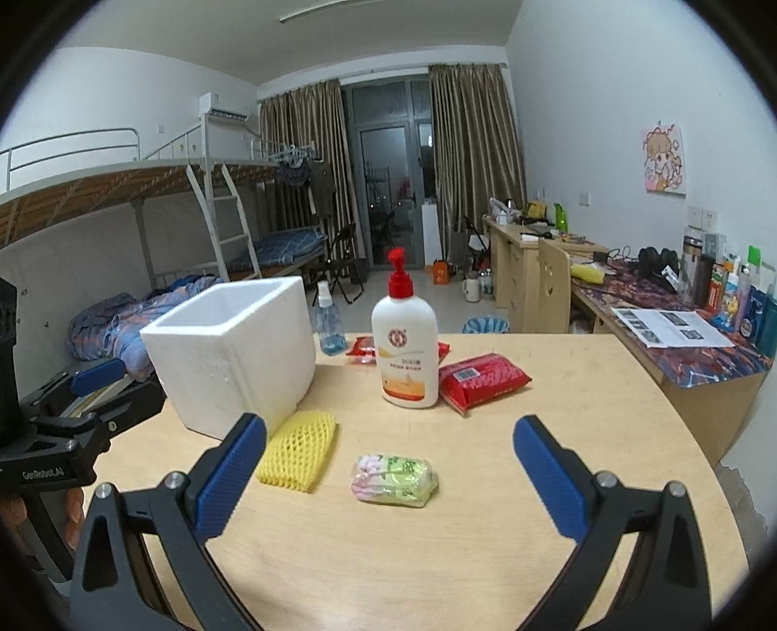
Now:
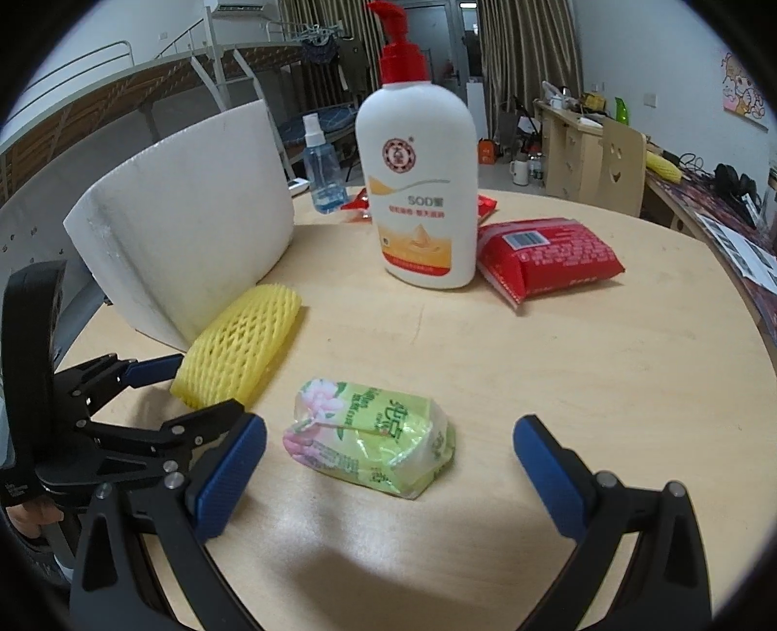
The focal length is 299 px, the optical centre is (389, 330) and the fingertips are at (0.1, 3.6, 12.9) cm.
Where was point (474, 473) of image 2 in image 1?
[451, 493]
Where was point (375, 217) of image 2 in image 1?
[380, 368]
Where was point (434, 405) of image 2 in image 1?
[426, 461]
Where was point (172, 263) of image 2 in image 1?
[258, 389]
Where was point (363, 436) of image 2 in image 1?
[396, 475]
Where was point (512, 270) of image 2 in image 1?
[459, 393]
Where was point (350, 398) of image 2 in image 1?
[387, 460]
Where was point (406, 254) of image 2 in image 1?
[398, 389]
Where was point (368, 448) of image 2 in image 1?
[399, 480]
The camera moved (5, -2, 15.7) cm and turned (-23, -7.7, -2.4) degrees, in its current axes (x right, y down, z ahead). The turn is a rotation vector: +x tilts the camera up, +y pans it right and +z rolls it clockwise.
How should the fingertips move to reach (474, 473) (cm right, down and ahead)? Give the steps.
Same point in image 1: (451, 493)
Lens distortion: too large to triangulate
Depth by eye ≈ 13.0 cm
Right of the camera ≈ 4.2 cm
Down from the camera ≈ 7.0 cm
Offset = (right, down, depth) - fingertips = (4.2, 7.0, 13.0) - (0.1, 3.6, 12.9) = (4.1, 3.4, 0.1) cm
If I closed now, would that point be between the fingertips? no
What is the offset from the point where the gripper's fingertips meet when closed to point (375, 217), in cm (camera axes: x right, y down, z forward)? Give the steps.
Same point in image 1: (380, 368)
Lens distortion: small
With the camera's turn undone = (380, 368) rotated by (23, 7.7, 2.4) degrees = (422, 246)
Disparity in x = 422 - 375 = 47 px
Pixels from centre = 422 - 389 = 33 px
Depth = (focal length · move right - pixels from centre · move ahead) / disparity = (299 · 5 - 33 · 15.7) / 47 = (1495 - 518.1) / 47 = 976.9 / 47 = 20.8 cm
Right of the camera ≈ -1.0 cm
Down from the camera ≈ -8.3 cm
Offset = (right, down, depth) - fingertips = (-1.0, -8.3, 20.8) - (0.1, 3.6, 12.9) = (-1.1, -11.9, 7.9) cm
If I closed now, would that point be between the fingertips? no
